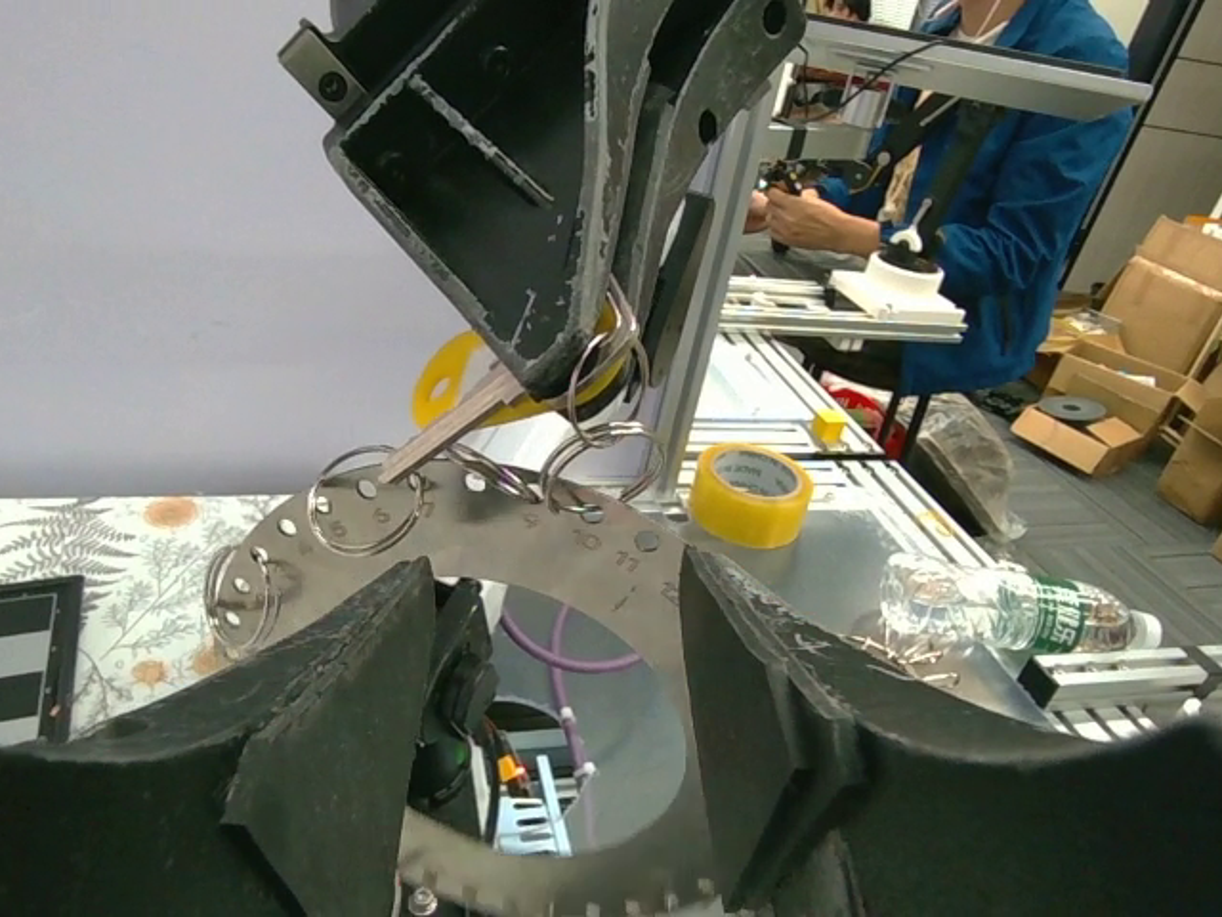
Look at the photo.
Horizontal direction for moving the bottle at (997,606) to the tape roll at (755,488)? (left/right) Left
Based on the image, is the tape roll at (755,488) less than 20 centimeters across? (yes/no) Yes
